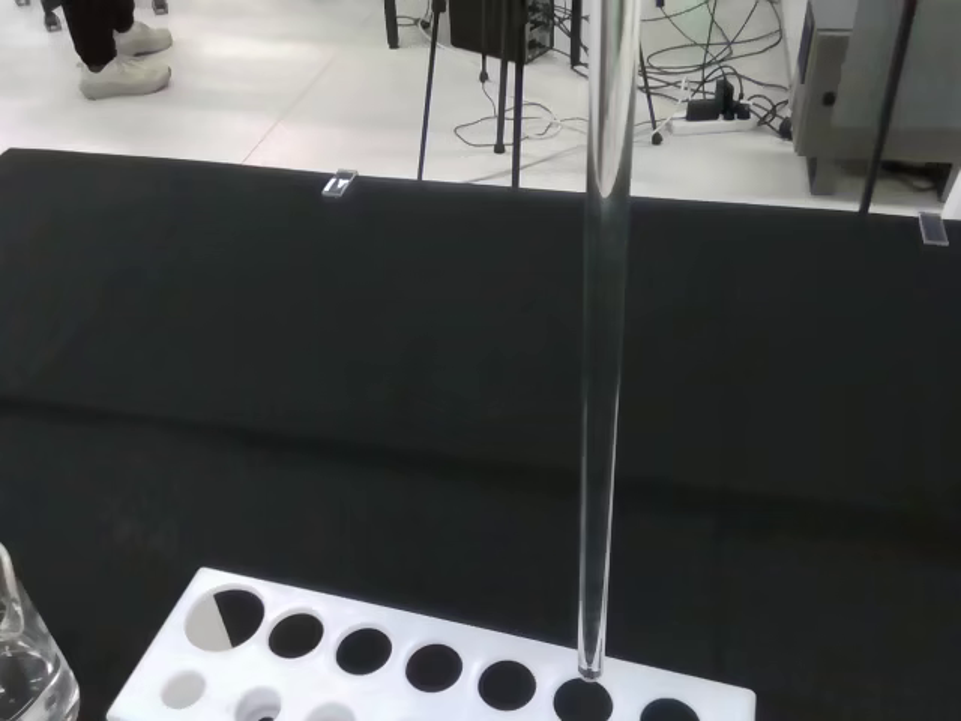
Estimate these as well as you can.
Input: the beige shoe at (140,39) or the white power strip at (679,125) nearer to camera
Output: white power strip
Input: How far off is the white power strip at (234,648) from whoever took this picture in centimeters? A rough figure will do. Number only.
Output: 36
